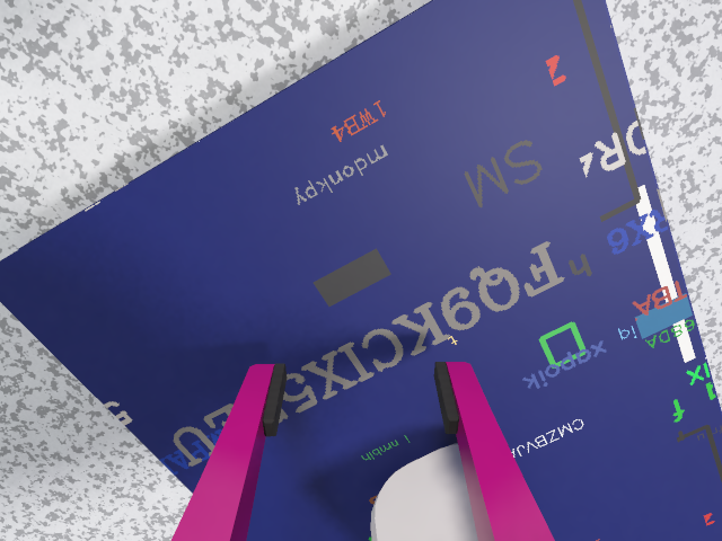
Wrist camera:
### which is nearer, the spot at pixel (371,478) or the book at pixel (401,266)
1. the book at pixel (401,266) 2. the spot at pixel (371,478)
1. the book at pixel (401,266)

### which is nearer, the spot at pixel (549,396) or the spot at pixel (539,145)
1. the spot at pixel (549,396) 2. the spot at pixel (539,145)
2. the spot at pixel (539,145)

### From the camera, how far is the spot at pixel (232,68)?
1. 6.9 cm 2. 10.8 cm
2. 10.8 cm

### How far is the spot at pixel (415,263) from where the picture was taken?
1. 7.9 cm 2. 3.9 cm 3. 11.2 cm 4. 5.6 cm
3. 11.2 cm

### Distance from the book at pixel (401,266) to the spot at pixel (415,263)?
0.3 cm

